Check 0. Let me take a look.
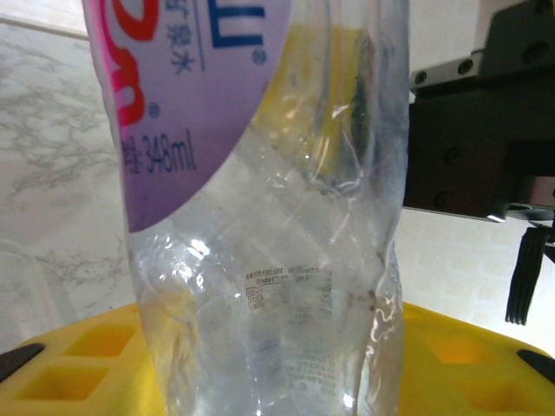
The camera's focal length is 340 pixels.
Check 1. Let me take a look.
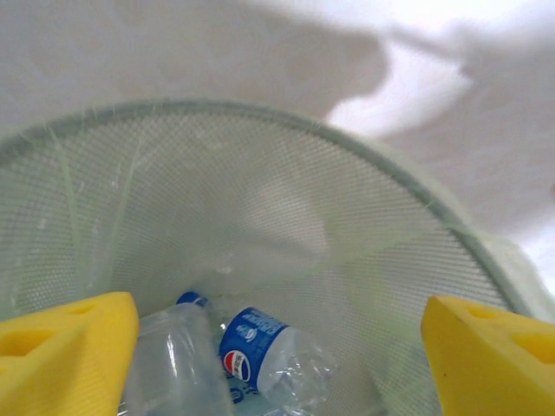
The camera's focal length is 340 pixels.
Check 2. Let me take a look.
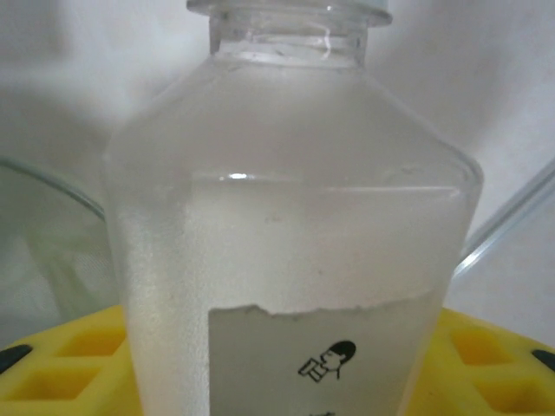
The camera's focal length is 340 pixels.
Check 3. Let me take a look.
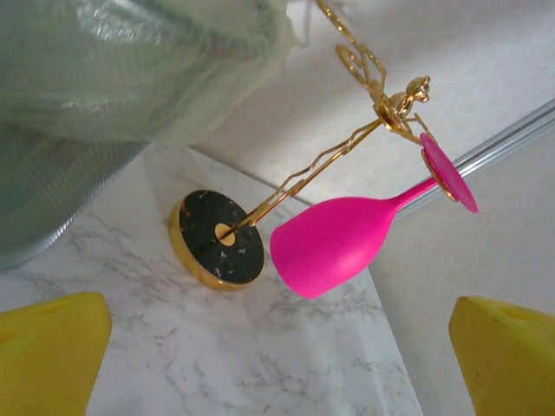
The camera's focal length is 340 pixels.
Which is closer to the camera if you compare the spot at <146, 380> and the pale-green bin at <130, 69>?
the pale-green bin at <130, 69>
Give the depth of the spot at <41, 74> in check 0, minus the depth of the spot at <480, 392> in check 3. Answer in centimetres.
34.7 centimetres
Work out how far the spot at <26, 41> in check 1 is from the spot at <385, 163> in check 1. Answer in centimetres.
around 27.7 centimetres
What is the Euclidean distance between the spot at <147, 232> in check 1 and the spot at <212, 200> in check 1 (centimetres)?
around 4.9 centimetres
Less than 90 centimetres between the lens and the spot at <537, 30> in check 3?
yes
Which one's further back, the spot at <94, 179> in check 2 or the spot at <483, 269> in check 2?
the spot at <483, 269> in check 2
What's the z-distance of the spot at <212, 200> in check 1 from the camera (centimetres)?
around 23.0 centimetres
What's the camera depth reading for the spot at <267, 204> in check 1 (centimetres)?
around 23.7 centimetres
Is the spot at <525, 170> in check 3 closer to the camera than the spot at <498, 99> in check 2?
no
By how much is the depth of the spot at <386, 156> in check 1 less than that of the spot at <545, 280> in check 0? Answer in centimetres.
30.4 centimetres
